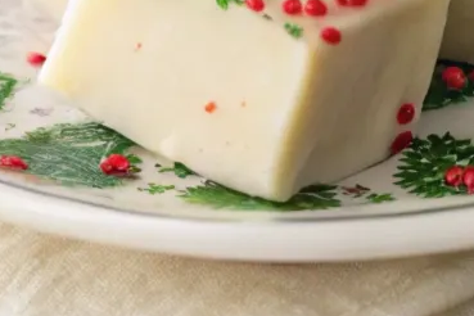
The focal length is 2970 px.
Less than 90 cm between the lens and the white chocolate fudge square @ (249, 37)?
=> Yep
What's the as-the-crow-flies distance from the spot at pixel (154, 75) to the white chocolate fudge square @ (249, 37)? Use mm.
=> 19 mm
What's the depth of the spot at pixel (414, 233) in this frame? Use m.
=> Looks like 0.430 m.
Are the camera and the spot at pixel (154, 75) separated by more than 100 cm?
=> Nope
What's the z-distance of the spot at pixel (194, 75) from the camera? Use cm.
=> Somewhere near 45.6 cm.
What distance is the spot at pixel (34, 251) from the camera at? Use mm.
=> Depth: 458 mm.
